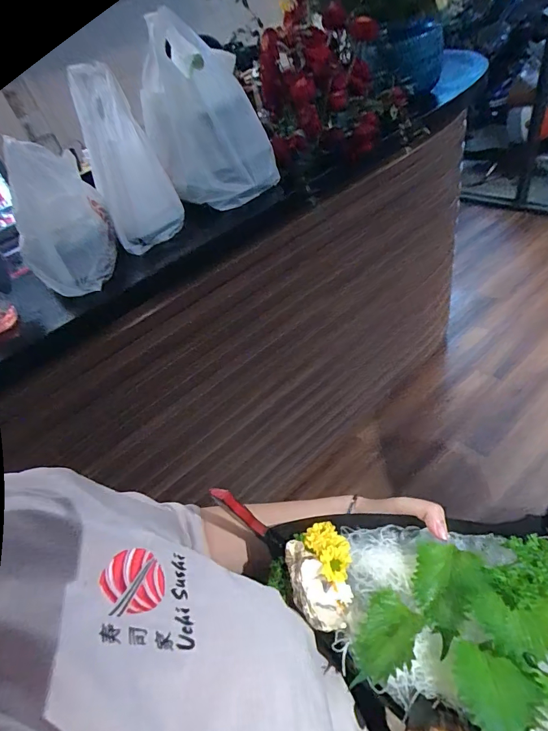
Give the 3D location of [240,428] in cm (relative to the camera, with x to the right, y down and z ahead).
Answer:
(-10.6, 19.9, 122.7)

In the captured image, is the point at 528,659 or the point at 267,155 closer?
the point at 528,659

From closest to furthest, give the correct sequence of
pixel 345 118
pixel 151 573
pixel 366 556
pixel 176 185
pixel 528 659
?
1. pixel 151 573
2. pixel 528 659
3. pixel 366 556
4. pixel 176 185
5. pixel 345 118

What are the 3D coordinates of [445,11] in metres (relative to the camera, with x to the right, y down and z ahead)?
(0.404, -0.835, 0.915)

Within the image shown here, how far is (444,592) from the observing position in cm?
33.3

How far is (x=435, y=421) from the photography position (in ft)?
5.501

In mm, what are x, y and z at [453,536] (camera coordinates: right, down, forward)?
(176, 168, 380)

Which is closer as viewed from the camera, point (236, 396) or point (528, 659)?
point (528, 659)

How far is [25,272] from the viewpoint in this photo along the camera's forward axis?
0.709 meters

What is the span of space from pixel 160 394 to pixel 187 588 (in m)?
0.760

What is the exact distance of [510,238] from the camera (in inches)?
97.19

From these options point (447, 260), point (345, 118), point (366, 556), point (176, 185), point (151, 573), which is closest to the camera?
point (151, 573)

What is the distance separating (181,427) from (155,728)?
2.946ft

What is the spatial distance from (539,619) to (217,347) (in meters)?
0.832

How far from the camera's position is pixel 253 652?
0.226 meters

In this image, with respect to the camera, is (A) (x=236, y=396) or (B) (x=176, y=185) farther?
(A) (x=236, y=396)

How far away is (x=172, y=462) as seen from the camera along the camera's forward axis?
1.064m

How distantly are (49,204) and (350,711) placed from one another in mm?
818

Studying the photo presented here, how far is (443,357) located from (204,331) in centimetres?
134.5

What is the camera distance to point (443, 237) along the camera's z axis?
140.9 centimetres

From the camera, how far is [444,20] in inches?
37.44

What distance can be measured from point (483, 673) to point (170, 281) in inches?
30.38

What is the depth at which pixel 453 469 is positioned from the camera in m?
1.544
